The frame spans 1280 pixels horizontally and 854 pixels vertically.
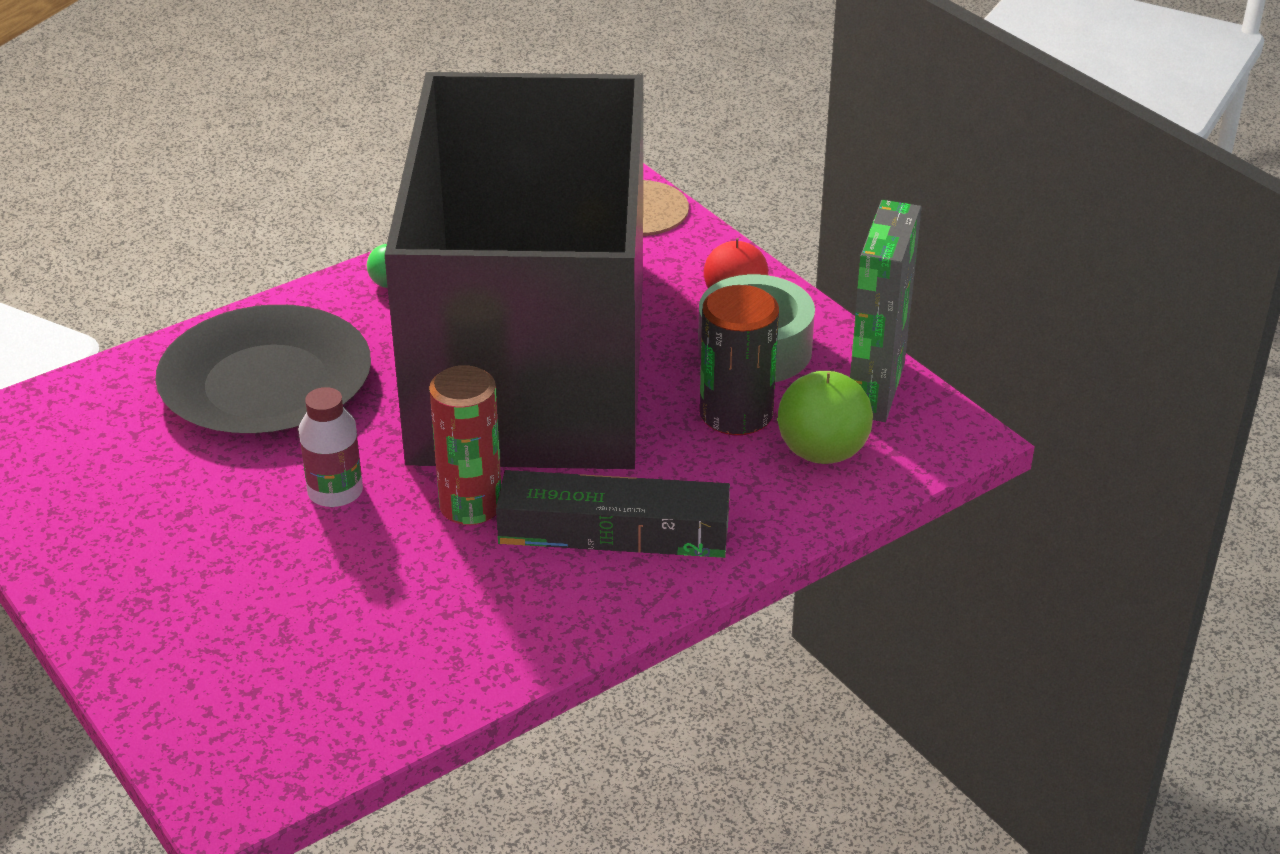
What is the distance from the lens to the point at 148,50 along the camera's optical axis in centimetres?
418.8

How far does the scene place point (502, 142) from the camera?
1830 mm

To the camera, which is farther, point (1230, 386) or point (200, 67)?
point (200, 67)

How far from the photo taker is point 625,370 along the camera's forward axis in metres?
1.63

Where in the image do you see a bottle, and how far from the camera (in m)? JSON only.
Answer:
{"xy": [330, 450], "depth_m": 1.618}

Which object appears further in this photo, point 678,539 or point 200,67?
point 200,67

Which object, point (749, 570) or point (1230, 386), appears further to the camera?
point (1230, 386)

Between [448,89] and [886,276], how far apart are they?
45.0 centimetres

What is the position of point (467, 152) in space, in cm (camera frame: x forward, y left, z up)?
(183.8, 16.2, 25.8)

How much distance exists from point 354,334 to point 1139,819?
1115 mm

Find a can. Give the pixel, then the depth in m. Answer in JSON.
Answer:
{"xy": [738, 359], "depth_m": 1.674}

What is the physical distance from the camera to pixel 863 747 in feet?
8.70

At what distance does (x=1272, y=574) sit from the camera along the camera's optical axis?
2.92 metres

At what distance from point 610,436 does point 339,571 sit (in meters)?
0.26

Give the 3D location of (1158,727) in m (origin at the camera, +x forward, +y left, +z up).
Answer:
(2.195, -0.582, -0.337)

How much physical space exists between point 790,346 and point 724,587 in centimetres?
28.9

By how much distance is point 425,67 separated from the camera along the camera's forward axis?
4.13m

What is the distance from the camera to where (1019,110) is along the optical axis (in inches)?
78.98

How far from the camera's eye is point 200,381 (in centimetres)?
178.2
